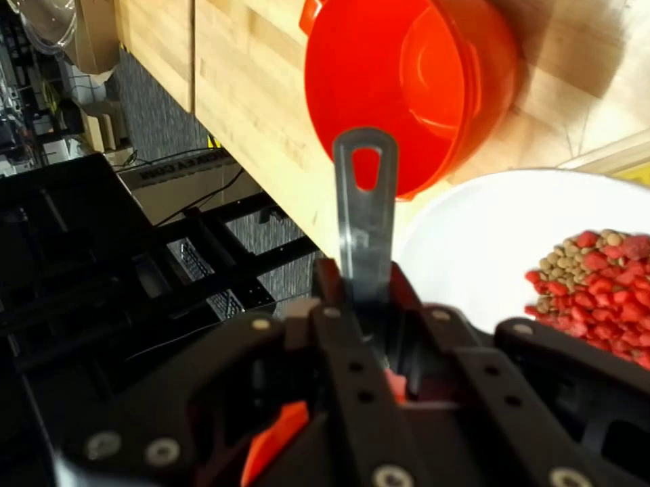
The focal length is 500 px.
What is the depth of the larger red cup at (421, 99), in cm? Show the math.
Real span ≈ 13.7 cm
Edge pixels: (307, 99), (512, 99)
Span in the image = 512 - 307 = 205 px
Depth = focal length * real span / span in the image = 500 * 13.7 / 205 = 33.4 cm
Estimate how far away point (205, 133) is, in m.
2.54
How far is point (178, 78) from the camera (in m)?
0.72
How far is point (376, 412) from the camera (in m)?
0.09
